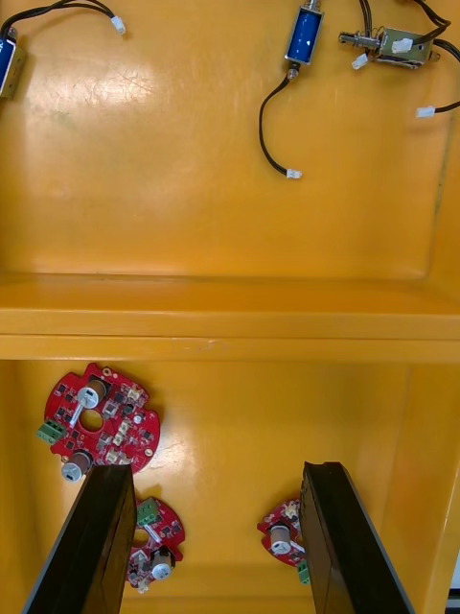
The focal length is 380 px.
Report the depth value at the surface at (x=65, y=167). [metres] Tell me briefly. The surface at (x=65, y=167) appears at a camera distance of 0.243 m.
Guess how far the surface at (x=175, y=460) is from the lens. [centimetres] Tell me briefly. The camera is separated from the surface at (x=175, y=460) by 30.5 cm.
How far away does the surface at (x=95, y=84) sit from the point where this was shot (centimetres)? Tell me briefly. In camera coordinates, the surface at (x=95, y=84) has a depth of 23.0 cm.
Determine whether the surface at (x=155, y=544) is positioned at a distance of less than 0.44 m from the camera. Yes
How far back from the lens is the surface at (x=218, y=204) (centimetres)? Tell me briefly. The surface at (x=218, y=204) is at a depth of 25.2 cm.
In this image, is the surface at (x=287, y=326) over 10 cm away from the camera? Yes
